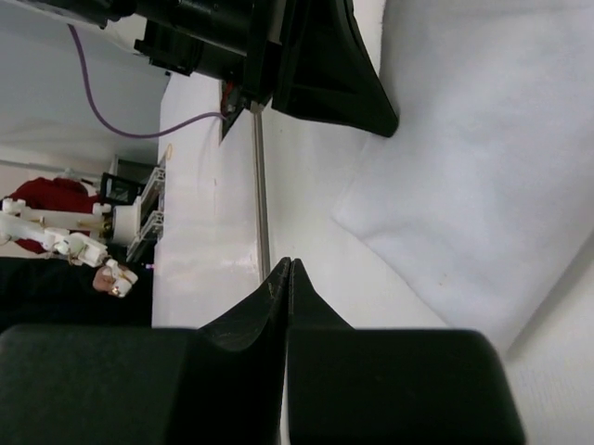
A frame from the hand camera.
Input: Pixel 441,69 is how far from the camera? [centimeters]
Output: Close to 24.0 cm.
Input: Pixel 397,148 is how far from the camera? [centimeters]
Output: Close to 26.6 cm.
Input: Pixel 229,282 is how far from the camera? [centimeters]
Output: Close to 49.5 cm.
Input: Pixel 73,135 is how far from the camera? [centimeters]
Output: Close to 255.1 cm.
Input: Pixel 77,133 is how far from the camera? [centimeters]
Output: Close to 254.7 cm.
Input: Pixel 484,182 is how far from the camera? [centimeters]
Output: Close to 20.7 cm.
